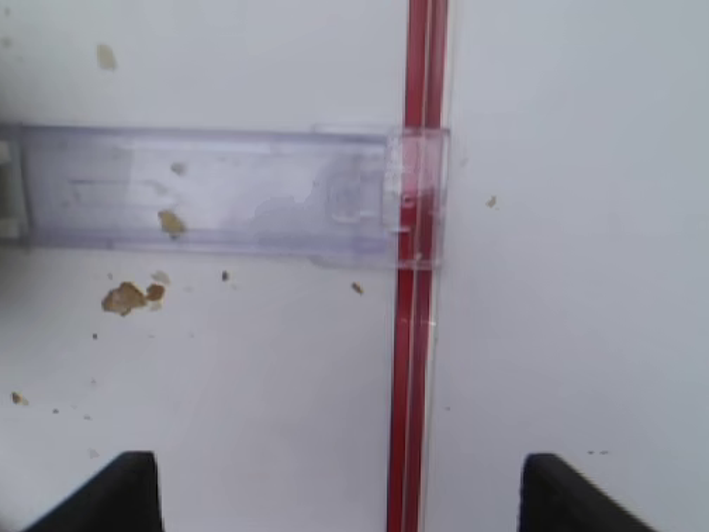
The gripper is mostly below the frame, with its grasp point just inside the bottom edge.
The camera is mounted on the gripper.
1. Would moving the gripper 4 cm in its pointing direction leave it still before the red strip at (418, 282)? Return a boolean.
true
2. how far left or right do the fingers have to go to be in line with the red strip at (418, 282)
right: 2 cm
